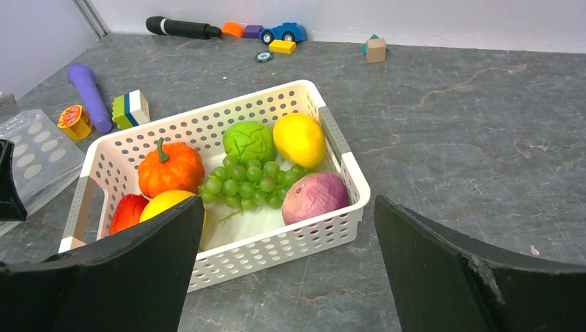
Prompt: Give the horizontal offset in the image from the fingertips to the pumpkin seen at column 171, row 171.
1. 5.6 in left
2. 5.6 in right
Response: 1. 5.6 in left

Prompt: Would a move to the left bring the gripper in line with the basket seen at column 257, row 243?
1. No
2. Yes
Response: 2. Yes

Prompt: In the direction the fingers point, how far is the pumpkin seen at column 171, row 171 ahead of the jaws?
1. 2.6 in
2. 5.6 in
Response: 2. 5.6 in

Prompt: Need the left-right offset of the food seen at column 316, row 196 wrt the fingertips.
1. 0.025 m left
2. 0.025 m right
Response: 2. 0.025 m right

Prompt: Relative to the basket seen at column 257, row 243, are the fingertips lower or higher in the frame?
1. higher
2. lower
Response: 1. higher

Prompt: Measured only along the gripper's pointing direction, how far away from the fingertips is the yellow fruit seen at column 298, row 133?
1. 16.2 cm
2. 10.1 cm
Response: 1. 16.2 cm

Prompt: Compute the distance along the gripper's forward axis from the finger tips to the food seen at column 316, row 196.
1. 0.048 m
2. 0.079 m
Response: 2. 0.079 m

